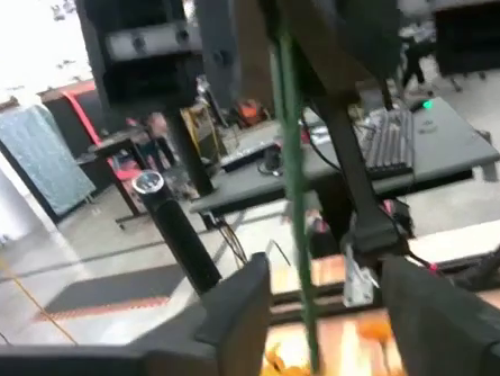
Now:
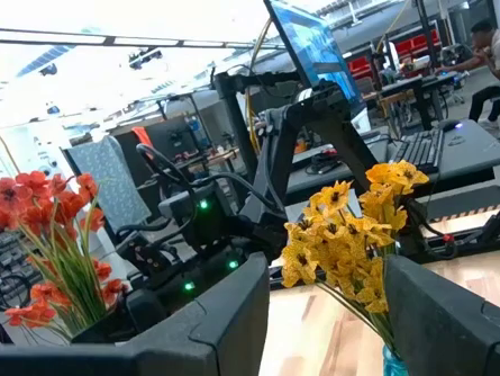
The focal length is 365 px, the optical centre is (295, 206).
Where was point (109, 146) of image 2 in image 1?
[37, 115]
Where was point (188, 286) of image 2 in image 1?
out of view
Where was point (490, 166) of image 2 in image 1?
[470, 167]
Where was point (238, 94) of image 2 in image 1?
hidden
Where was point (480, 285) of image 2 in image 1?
hidden
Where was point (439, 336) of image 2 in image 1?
on the gripper
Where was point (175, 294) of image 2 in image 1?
out of view
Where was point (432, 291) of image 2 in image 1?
on the gripper
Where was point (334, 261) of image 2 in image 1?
out of view
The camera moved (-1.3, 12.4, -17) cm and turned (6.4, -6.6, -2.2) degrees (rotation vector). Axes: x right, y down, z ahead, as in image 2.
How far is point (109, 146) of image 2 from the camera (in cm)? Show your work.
In image 1: (37, 115)
Lens distortion: small
Without the rotation = (37, 115) rotated by (-6.4, 6.6, 2.2) degrees = (103, 154)
Shift in y = 154 - 146 = 8 px, too small to triangulate
Estimated depth: about 537.6 cm
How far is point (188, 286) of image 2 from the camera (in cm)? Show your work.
In image 1: out of view, so can't triangulate
Estimated depth: about 42.3 cm
